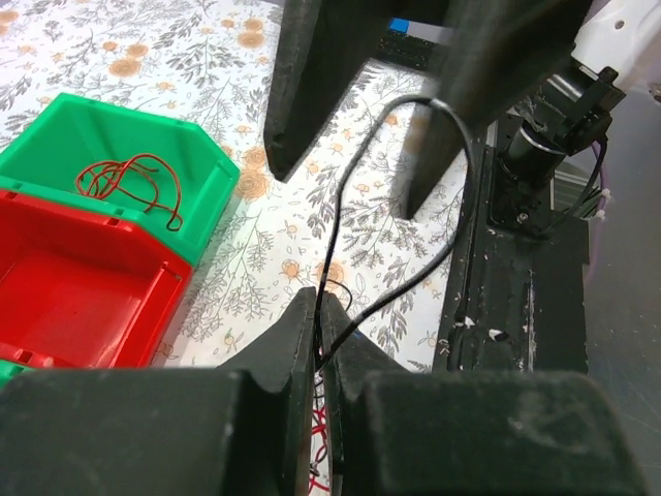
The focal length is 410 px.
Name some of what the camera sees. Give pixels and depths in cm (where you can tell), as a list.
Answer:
- green bin (212, 171): 41.3 cm
- separate red cable (129, 186)
- thin black cable (332, 246)

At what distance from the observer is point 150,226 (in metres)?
0.328

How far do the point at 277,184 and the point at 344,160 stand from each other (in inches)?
3.49

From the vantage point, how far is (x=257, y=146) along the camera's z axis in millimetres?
484

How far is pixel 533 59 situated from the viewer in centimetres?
10.3

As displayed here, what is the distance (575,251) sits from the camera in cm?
44.5

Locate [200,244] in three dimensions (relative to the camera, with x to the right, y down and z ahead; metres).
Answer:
(-0.110, -0.007, 0.366)

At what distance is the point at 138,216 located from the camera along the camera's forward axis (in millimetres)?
322

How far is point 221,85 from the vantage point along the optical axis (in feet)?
1.761

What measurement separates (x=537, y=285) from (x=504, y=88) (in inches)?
14.79

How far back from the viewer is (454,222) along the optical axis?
0.451 metres

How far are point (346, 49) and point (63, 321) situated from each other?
0.354m

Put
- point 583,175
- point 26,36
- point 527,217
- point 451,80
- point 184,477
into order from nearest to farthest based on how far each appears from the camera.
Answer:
point 184,477 → point 451,80 → point 527,217 → point 583,175 → point 26,36

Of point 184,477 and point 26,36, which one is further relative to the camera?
point 26,36

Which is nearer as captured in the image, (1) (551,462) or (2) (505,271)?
(1) (551,462)

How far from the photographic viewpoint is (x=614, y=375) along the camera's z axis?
37.3cm

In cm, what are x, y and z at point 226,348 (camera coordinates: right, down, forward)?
(-8.3, 8.4, 35.3)

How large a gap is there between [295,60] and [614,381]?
0.427m
